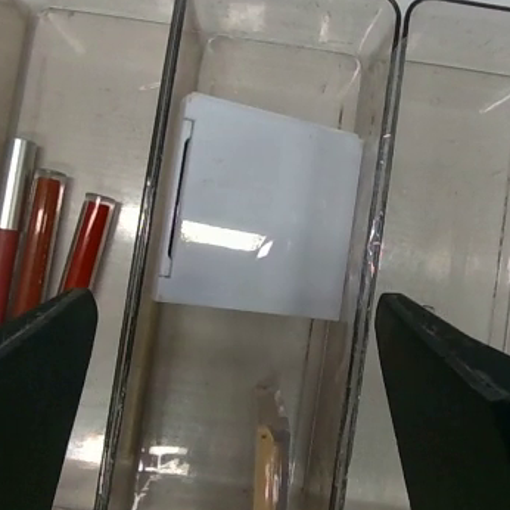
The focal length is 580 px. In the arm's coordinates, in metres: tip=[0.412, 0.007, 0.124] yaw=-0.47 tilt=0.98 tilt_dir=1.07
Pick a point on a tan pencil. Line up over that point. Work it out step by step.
Tan pencil: at (270, 509)
Going straight down, the gripper lands at: (235, 300)
Error right in the image ~ 0.012 m
Error up in the image ~ -0.066 m
Image right, in the arm's axes = (cos(yaw), sin(yaw)) = (cos(-0.47), sin(-0.47)) = (0.892, -0.453)
Image up, in the arm's axes = (-sin(yaw), cos(yaw)) = (0.453, 0.892)
Move = error right * image right + error up * image up = 0.012 * (0.892, -0.453) + (-0.066) * (0.453, 0.892) = (-0.019, -0.064) m
Target = tip + move = (0.412, 0.007) + (-0.019, -0.064) = (0.393, -0.057) m
Distance to move = sqrt((-0.019)**2 + (-0.064)**2) = 0.067 m
Lined up already (within 0.02 m)? 0.067 >= 0.02, so no
